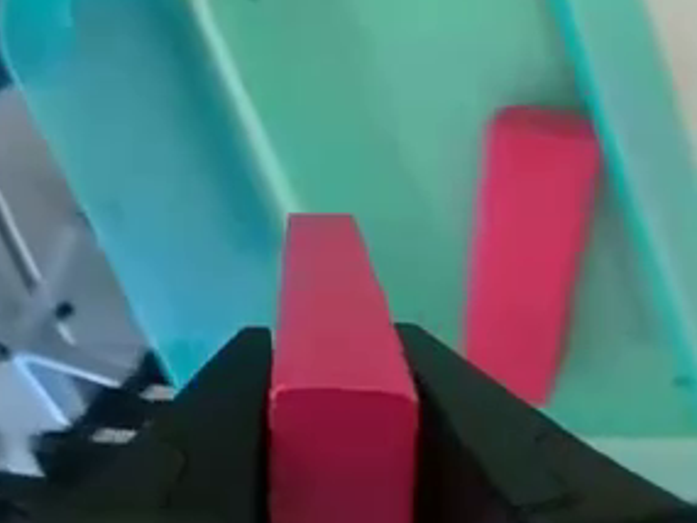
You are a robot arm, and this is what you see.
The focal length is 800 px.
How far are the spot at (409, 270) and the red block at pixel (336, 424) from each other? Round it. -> ~6 inches.
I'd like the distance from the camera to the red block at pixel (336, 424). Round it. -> ~3 inches.
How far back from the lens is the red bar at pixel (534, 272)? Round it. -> ~8 inches.
